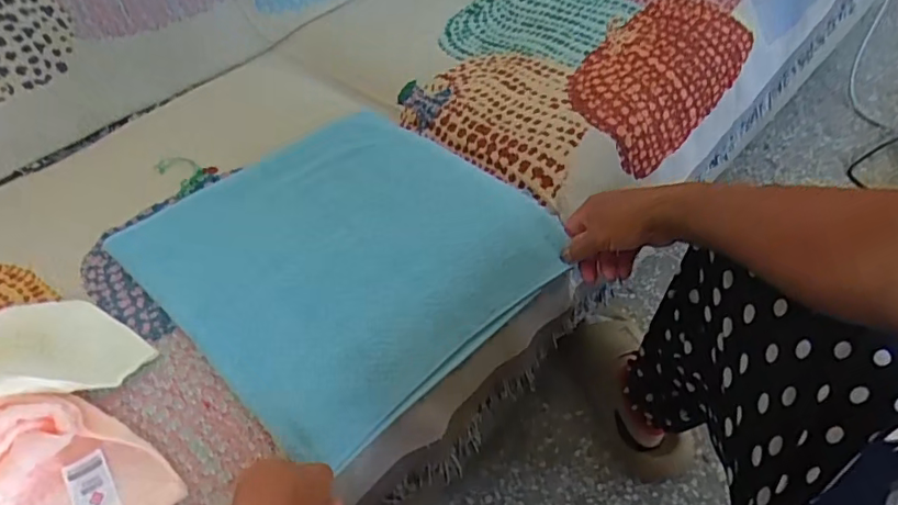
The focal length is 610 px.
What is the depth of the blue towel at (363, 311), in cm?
62.2
